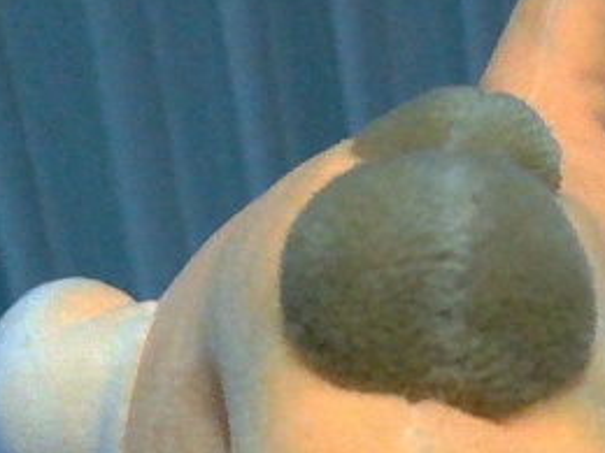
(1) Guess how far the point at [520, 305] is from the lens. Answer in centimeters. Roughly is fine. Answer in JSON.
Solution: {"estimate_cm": 7}
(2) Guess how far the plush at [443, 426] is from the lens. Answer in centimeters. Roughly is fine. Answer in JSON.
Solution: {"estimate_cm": 7}
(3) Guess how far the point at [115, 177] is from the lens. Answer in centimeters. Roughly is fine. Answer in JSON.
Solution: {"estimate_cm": 101}
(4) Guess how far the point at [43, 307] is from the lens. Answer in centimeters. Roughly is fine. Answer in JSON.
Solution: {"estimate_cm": 19}
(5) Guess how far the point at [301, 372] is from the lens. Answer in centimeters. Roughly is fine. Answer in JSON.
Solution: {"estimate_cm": 7}
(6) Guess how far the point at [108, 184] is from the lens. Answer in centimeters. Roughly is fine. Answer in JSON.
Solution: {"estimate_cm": 102}
